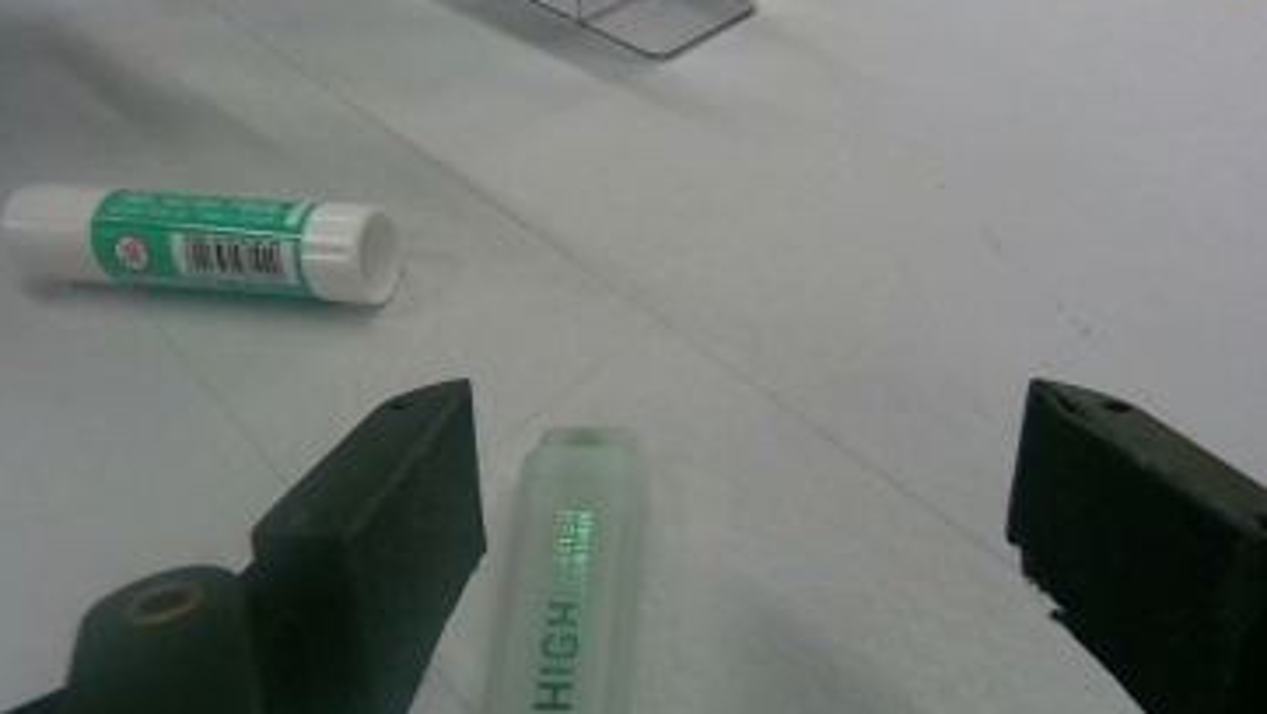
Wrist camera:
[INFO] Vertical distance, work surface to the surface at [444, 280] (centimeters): 0.0
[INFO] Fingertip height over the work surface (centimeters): 4.9
